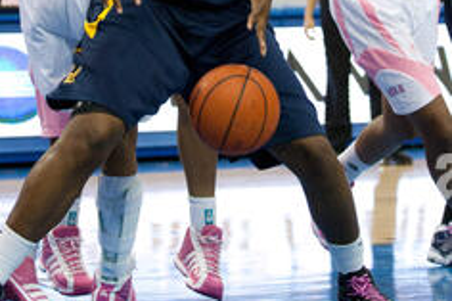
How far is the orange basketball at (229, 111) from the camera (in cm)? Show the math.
Opposite edges: (234, 64), (234, 157)
Physical span ≈ 27.3 cm
Apparent span = 157 - 64 = 93 px
Focal length ≈ 1350 px
Distance = focal length × physical span / apparent span = 1350 × 27.3 / 93 = 396.3 cm
